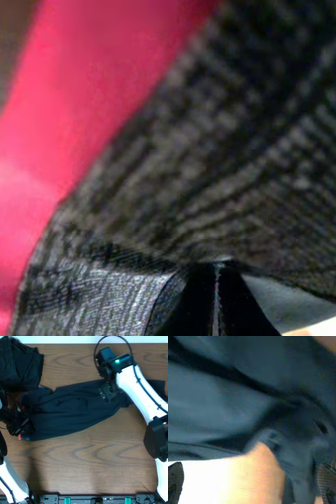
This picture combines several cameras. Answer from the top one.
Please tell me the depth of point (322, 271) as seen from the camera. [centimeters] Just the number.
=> 7.6
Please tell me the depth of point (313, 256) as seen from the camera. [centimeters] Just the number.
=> 7.5
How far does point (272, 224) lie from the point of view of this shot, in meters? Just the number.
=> 0.076
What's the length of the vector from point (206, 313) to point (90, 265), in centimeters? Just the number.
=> 5.2
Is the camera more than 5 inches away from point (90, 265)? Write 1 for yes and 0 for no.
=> 0
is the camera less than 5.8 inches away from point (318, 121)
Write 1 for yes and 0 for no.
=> 1
